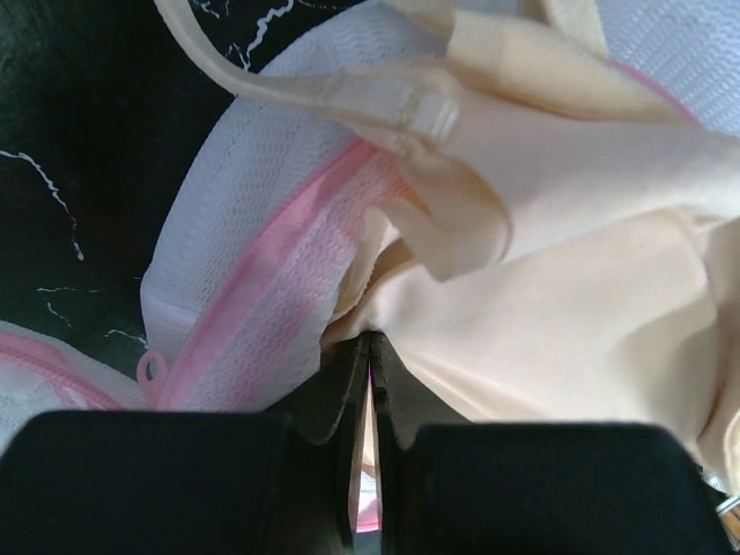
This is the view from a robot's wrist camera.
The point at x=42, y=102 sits 78 mm from the camera.
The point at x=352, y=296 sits 119 mm from the camera.
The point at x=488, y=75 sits 97 mm from the camera.
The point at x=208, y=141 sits 91 mm from the camera.
